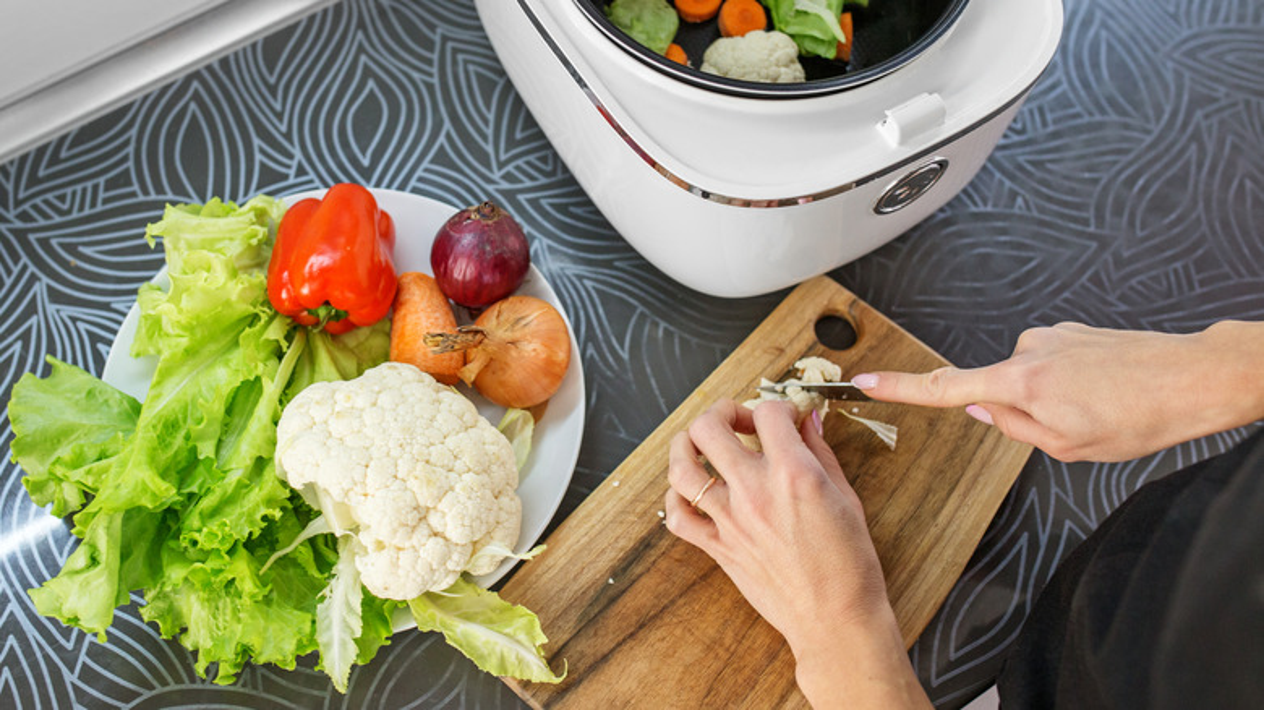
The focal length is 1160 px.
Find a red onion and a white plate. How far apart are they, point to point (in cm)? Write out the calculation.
Red onion: pixel (480, 256), depth ≈ 65.2 cm
White plate: pixel (415, 258), depth ≈ 70.0 cm
Difference across the image ≈ 4.5 cm
Depth difference = 70.0 - 65.2 = 4.8 cm
Distance = √(difference across the image² + depth difference²) = √(4.5² + 4.8²) = 6.6 cm
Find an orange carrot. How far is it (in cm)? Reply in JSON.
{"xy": [422, 321], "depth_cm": 65.8}
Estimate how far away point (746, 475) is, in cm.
57.5
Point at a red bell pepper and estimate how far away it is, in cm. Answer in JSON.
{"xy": [334, 261], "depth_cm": 62.5}
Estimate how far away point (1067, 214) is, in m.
0.78
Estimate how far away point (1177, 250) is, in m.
0.77
